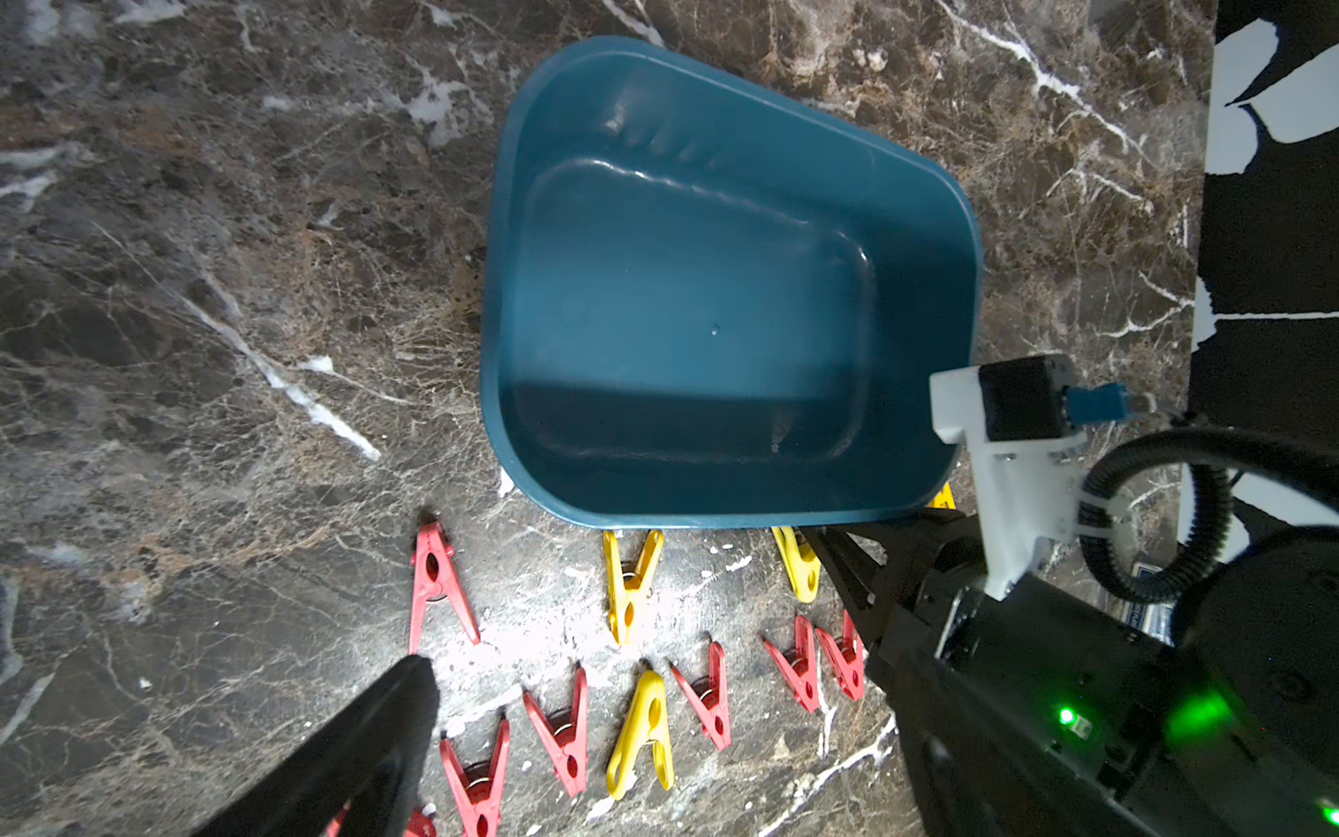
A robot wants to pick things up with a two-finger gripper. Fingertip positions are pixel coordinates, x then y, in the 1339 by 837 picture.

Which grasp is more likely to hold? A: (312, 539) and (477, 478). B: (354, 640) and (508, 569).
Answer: B

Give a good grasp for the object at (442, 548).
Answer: [[376, 614], [485, 566]]

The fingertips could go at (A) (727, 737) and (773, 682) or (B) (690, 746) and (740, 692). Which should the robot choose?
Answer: B

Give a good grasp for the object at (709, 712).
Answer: [[676, 723], [737, 672]]

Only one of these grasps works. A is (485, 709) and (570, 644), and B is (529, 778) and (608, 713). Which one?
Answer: B

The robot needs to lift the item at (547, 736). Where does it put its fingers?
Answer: [[533, 760], [602, 707]]

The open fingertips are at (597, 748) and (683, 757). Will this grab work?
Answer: Yes

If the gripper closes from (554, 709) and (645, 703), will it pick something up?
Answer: No

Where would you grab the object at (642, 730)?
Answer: [[599, 732], [683, 722]]

